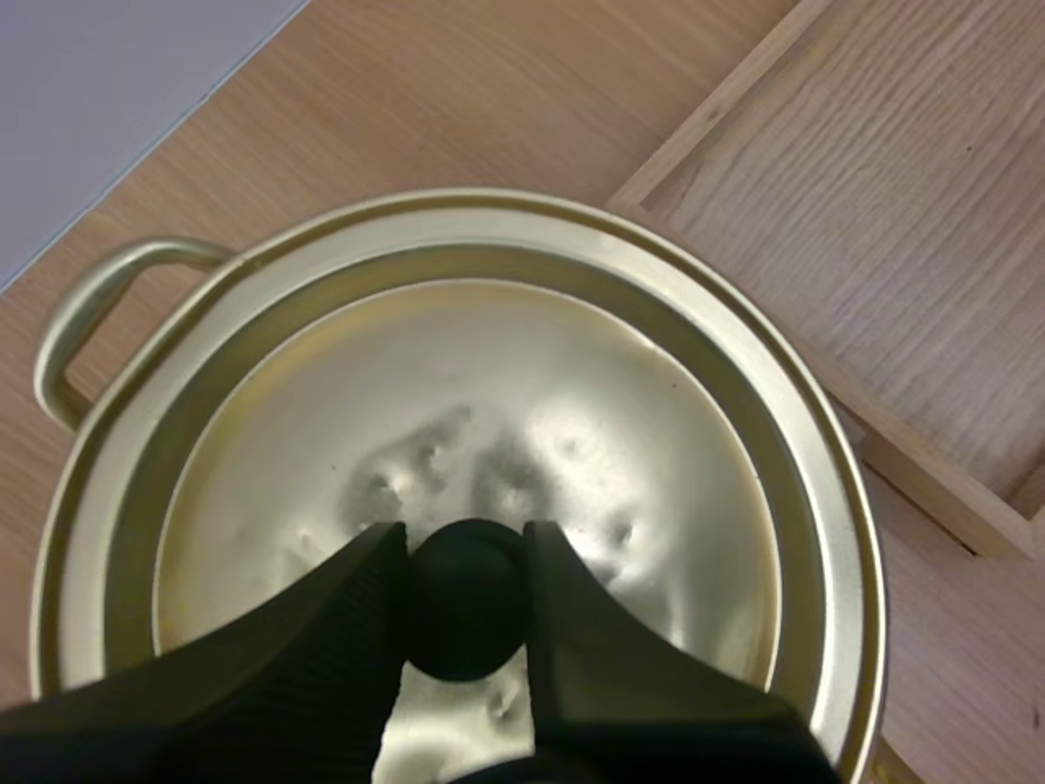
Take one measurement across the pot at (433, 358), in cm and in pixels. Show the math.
True span: about 16.8 cm
Opposite edges: (58, 421), (867, 505)
Span in the image = sqrt((867 - 58)^2 + (505 - 421)^2) = 813 px
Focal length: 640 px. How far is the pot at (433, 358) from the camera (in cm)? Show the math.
Depth = focal length * true span / span in the image = 640 * 16.8 / 813 = 13.2 cm
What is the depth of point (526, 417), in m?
0.142
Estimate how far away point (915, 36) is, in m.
0.219
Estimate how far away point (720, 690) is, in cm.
6.1
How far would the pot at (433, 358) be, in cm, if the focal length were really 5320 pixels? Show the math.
Depth = focal length * true span / span in the image = 5320 * 16.8 / 813 = 109.9 cm
